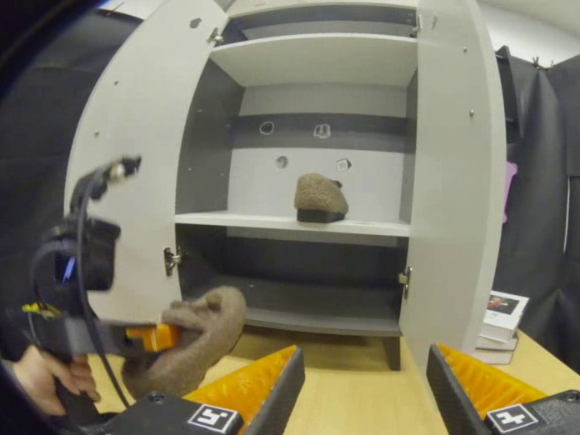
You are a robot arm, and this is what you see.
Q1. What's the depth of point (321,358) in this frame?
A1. 46.1 centimetres

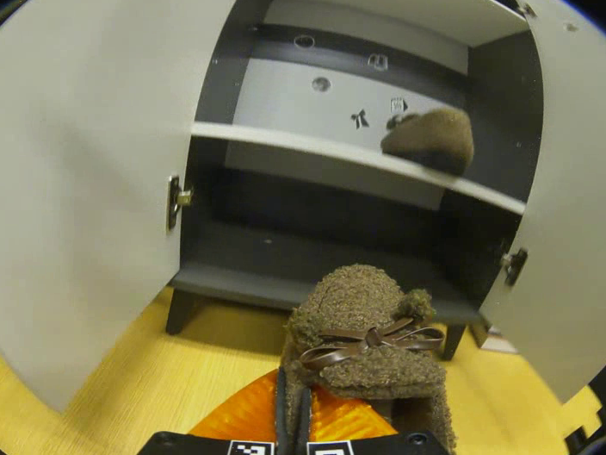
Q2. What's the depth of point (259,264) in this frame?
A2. 39.1 centimetres

